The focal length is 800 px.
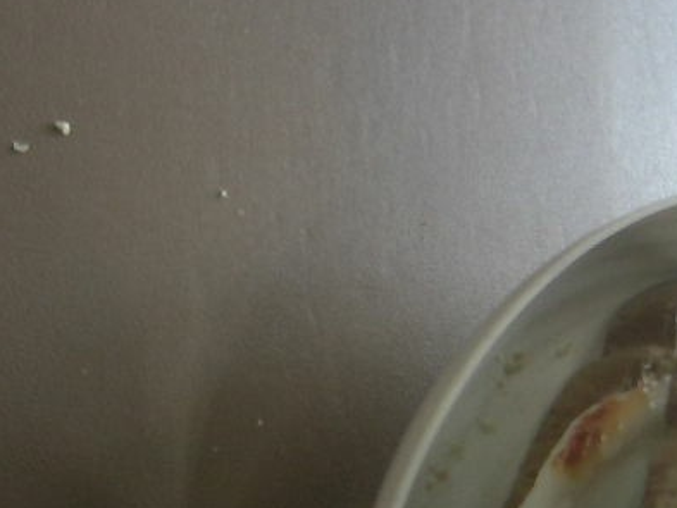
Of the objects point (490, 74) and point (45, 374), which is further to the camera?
point (490, 74)

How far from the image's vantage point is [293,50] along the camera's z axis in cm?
18.0

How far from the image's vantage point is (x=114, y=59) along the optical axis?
0.154 m

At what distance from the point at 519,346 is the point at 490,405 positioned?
0.56 inches

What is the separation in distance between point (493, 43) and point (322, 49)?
57mm

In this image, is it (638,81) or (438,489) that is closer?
(438,489)

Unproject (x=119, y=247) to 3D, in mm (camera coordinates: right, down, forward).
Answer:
(-42, -1, 152)

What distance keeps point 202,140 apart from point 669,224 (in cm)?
10.8

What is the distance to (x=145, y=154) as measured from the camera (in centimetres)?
15.7

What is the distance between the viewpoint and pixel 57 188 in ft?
0.479

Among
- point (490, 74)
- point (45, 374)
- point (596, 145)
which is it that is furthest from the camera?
point (596, 145)

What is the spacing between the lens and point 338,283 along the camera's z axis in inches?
7.16

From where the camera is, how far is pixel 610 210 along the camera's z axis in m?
0.242

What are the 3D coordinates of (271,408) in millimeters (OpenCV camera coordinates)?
(-14, 33, 169)

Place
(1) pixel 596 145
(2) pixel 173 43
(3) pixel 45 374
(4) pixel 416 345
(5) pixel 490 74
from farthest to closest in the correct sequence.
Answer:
(1) pixel 596 145
(5) pixel 490 74
(4) pixel 416 345
(2) pixel 173 43
(3) pixel 45 374

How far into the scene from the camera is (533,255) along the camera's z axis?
0.221 metres

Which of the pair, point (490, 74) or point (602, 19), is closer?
point (490, 74)

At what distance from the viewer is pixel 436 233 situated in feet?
0.658

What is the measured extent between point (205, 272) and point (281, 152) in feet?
0.107

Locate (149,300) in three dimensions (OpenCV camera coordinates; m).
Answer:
(-0.037, 0.009, 0.155)

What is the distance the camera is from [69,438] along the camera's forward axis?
0.471 feet

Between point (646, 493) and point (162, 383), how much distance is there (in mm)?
90

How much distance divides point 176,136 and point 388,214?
5.6 cm
